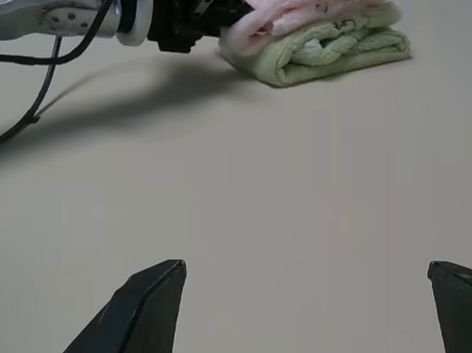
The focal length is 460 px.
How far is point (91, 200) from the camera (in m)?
0.30
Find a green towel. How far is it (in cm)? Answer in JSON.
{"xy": [327, 48], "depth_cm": 44.8}
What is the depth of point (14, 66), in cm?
50.2
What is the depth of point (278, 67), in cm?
43.5
